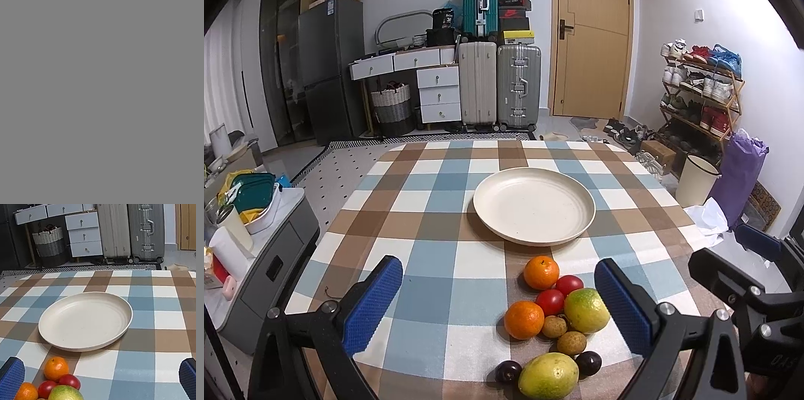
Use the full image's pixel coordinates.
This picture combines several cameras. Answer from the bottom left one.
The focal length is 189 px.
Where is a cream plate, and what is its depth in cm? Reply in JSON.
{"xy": [85, 320], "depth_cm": 42.7}
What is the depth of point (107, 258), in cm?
233.5
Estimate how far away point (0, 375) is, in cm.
8.2
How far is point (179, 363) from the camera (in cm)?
29.7
